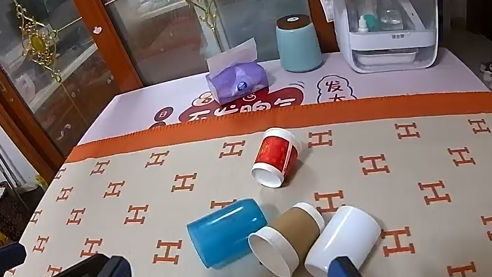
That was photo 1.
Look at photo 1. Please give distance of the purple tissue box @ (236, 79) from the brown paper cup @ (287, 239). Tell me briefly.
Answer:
I'd say 46.0 cm.
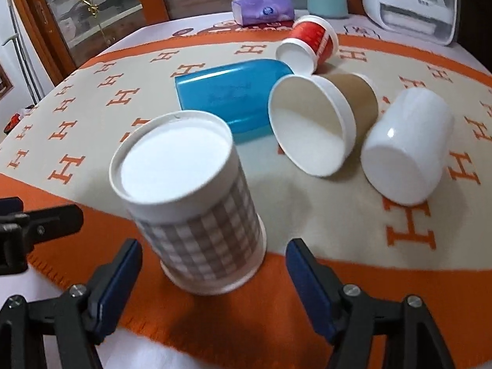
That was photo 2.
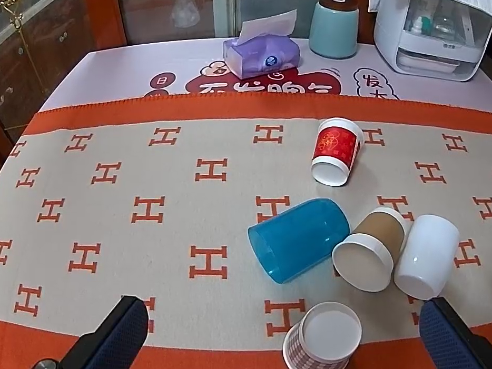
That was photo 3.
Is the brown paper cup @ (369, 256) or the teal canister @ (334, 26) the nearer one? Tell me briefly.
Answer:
Closer: the brown paper cup
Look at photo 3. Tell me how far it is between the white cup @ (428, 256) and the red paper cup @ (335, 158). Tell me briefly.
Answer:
About 17.0 cm, straight-line.
